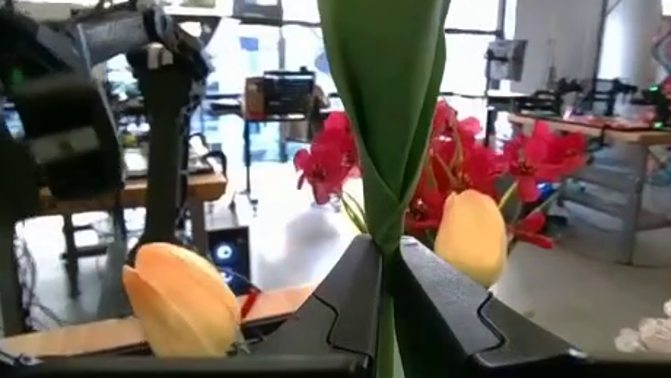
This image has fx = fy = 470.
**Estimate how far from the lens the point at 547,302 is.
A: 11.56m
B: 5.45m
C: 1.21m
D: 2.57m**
D

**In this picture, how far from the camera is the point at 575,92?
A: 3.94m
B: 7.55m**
A

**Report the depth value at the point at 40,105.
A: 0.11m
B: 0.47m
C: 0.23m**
C

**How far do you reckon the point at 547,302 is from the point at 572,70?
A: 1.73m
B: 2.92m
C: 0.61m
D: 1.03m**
B

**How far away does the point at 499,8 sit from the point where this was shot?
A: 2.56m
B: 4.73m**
B

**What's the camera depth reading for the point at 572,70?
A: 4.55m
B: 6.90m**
A

